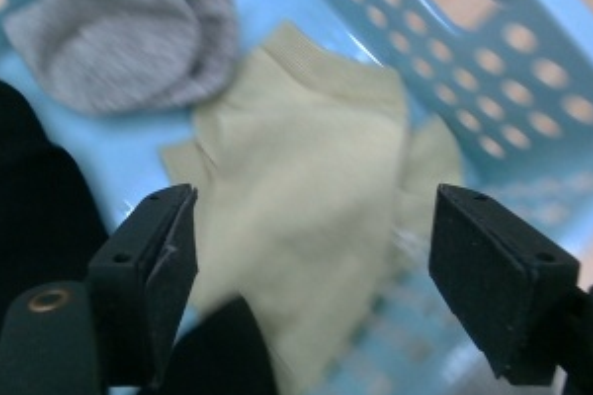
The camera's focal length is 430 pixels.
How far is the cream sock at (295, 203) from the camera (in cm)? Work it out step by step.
Real size: about 13.2 cm
Endpoints: (195, 311), (402, 90)
Size in pixels = sqrt((402 - 195)^2 + (311 - 90)^2) = 303 px
Depth = focal length * real size / size in pixels = 430 * 13.2 / 303 = 18.7 cm
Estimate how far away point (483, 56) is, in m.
0.155
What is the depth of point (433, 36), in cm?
16.8
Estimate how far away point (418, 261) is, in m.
0.166
